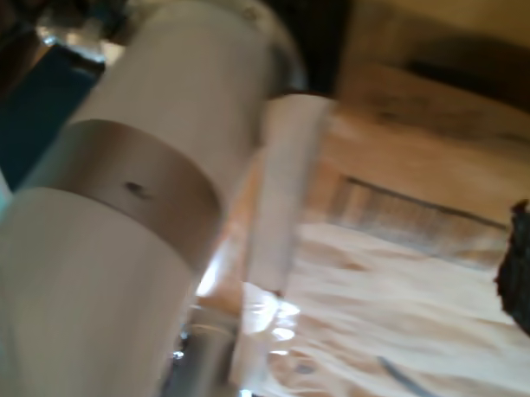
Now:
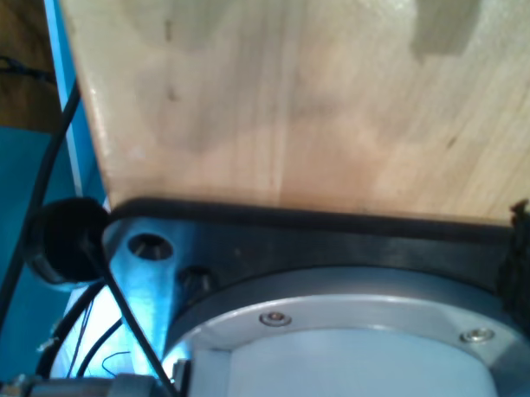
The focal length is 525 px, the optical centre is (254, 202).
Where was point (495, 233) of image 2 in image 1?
out of view
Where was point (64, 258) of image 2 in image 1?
out of view
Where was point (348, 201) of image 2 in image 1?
out of view
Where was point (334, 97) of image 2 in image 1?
out of view
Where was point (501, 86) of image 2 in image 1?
out of view
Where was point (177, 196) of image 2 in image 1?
out of view
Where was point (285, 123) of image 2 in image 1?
out of view
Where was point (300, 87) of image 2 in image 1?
out of view
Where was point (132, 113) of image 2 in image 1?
out of view
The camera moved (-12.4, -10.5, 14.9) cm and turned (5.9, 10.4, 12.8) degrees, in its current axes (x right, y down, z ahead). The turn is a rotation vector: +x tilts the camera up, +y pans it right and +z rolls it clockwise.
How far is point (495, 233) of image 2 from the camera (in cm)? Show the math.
Same point in image 1: out of view, so can't triangulate
Depth by eye ≈ 13.1 cm
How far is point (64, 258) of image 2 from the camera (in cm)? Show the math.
Same point in image 1: out of view, so can't triangulate
Depth by eye ≈ 14.0 cm
